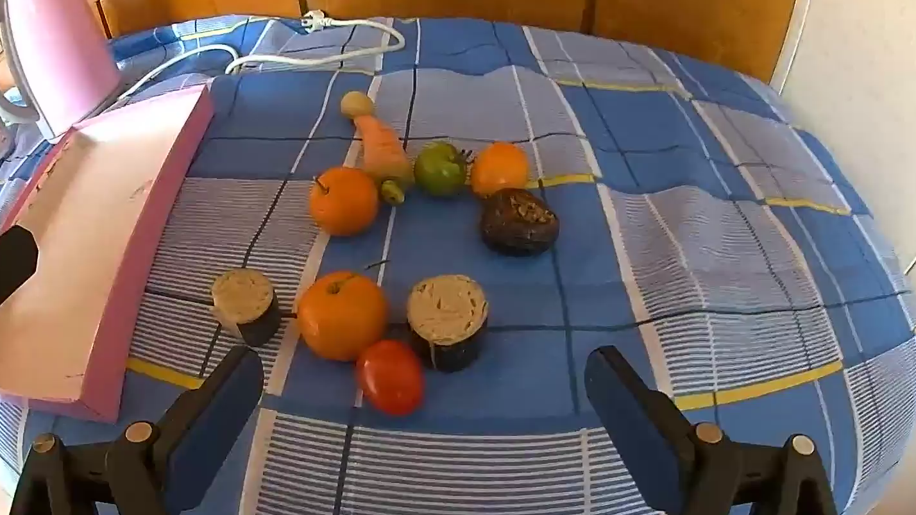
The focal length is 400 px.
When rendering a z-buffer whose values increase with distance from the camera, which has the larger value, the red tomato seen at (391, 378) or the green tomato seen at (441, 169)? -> the green tomato
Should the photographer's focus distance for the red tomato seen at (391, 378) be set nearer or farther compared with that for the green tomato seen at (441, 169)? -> nearer
